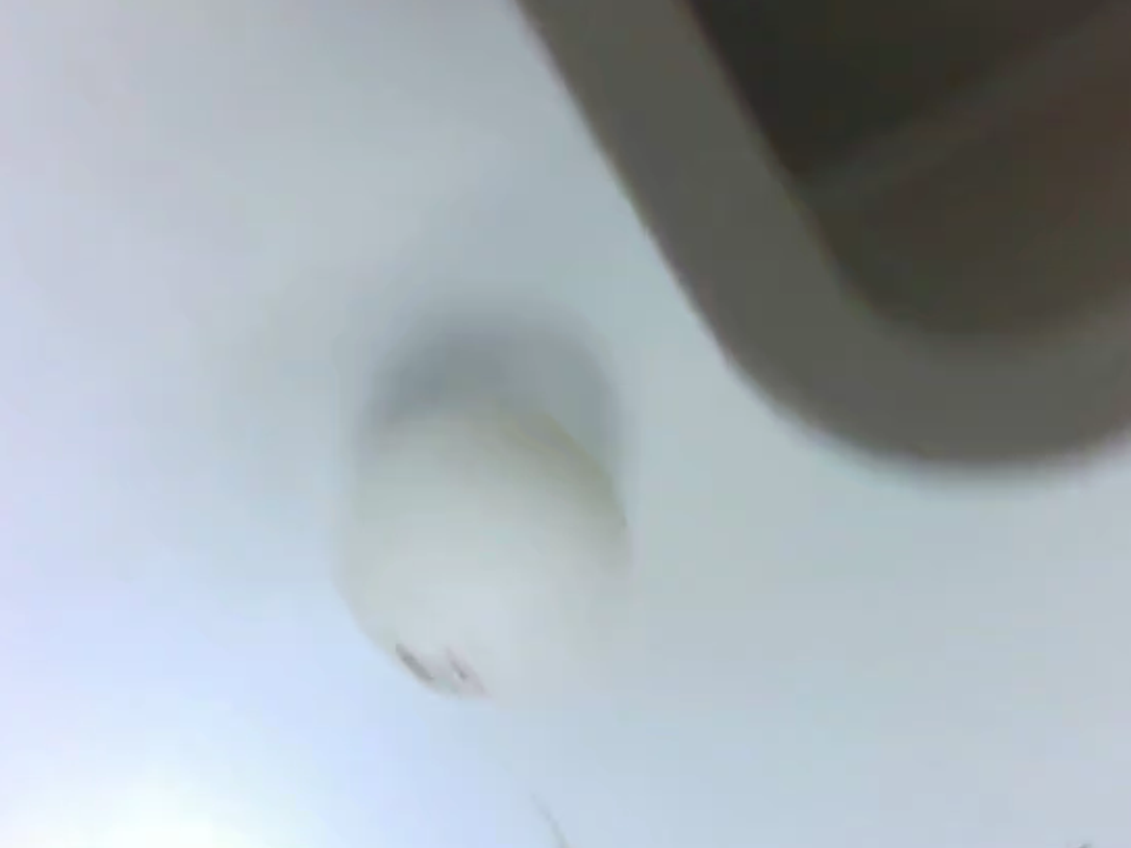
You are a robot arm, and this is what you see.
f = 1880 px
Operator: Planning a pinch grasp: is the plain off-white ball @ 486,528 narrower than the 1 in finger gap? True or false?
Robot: false
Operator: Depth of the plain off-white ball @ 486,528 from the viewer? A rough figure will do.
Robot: roughly 27 cm
